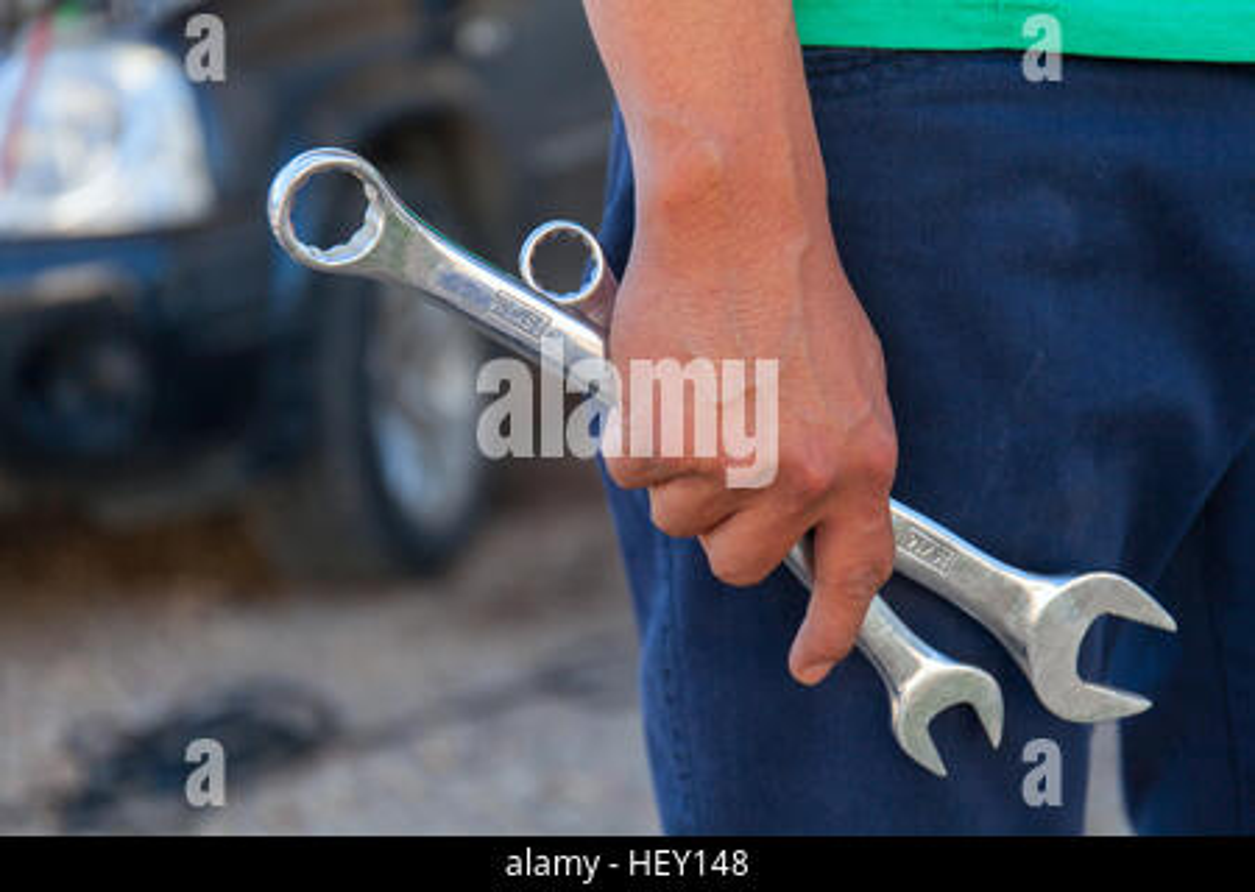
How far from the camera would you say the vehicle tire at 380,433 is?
439.2 cm
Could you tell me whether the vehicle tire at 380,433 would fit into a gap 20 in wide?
yes
